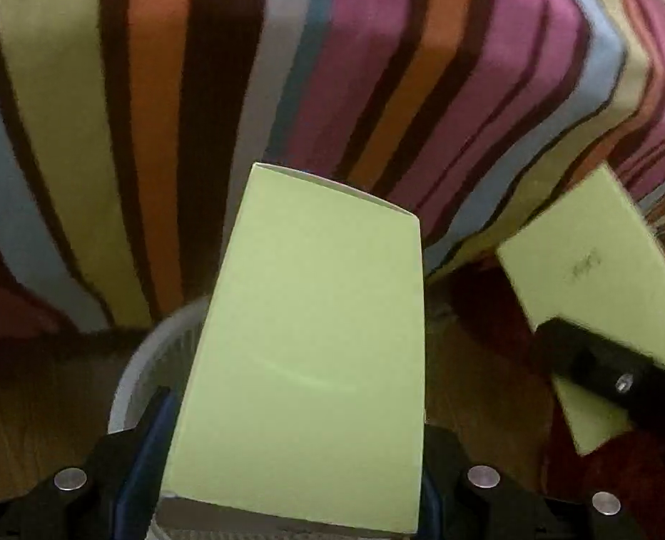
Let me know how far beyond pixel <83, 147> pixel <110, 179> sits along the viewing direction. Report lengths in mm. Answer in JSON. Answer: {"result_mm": 21}
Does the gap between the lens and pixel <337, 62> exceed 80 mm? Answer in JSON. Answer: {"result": true}
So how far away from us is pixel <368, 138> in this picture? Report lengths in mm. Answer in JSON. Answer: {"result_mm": 182}
